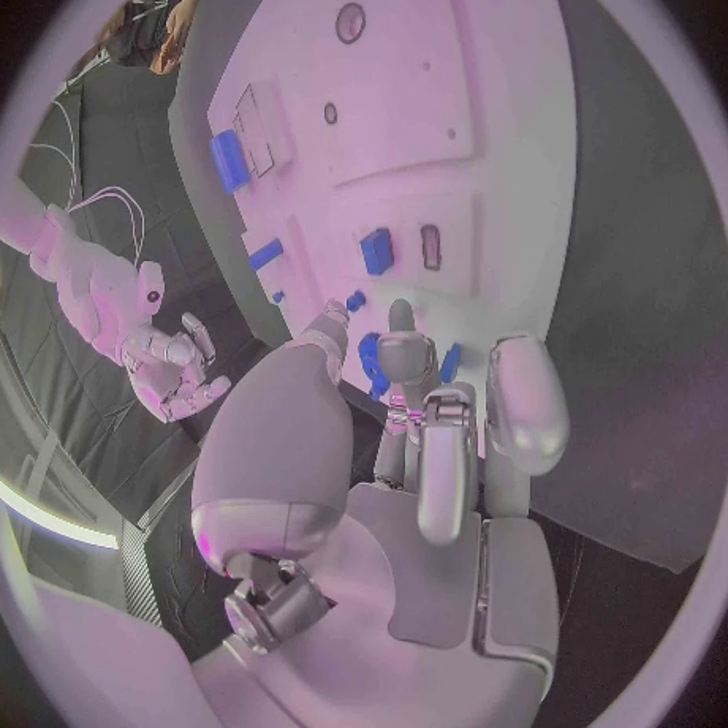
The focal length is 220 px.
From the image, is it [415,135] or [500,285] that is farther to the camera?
[500,285]

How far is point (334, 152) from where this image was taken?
0.405 ft

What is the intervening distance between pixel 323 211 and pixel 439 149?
113 millimetres

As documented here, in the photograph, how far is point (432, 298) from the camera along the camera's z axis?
0.492 ft

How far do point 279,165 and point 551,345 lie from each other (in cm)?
24.1

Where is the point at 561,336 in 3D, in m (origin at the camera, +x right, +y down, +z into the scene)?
(0.124, -0.014, 0.101)

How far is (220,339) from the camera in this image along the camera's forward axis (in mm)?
1066

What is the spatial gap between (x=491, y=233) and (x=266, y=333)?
54.0 centimetres

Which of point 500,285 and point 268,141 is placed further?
point 268,141

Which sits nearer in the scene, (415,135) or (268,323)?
(415,135)

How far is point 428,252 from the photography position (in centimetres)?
12.4

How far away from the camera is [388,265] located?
0.14 metres

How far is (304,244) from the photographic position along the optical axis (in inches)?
8.30

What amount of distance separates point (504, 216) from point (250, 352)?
4.733 feet

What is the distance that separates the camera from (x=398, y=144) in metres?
0.10

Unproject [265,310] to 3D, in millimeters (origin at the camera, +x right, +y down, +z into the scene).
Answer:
(-219, -94, 444)

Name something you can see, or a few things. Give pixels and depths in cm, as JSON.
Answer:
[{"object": "blue block", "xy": [375, 249], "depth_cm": 13.0}]

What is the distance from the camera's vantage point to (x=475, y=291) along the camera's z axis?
125 mm
